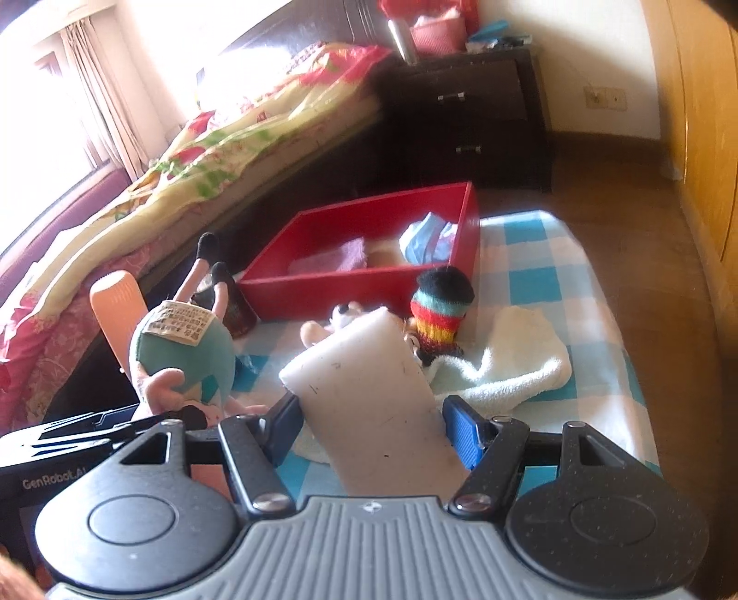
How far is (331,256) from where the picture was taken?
18.60 inches

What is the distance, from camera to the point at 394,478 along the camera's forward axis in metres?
0.127

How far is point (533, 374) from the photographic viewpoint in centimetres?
22.8

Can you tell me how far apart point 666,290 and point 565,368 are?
57.0cm

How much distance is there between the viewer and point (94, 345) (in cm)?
46.3

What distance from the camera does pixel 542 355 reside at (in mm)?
249

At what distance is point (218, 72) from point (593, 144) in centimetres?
202.2

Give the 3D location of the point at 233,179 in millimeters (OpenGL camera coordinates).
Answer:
(-294, 298, -646)

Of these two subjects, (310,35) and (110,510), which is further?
(310,35)

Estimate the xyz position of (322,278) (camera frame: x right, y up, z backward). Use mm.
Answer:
(-50, 42, -344)

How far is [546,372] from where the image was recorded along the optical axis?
0.747 ft

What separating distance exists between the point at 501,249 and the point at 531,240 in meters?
0.040

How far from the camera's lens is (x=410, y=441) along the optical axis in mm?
127

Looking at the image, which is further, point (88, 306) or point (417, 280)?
point (88, 306)

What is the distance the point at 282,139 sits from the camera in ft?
2.392

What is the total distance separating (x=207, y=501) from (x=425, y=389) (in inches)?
3.67

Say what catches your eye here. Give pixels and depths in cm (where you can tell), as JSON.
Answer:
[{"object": "pink cloth", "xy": [336, 261], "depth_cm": 46.0}, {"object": "white towel", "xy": [512, 363], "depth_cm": 24.5}, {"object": "white plush", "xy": [342, 318]}, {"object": "red box", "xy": [369, 285], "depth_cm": 33.3}, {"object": "striped knit hat", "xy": [437, 313], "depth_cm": 26.3}, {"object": "white foam sponge block", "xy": [369, 392], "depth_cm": 12.9}]

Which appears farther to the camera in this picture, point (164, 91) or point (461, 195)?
point (164, 91)
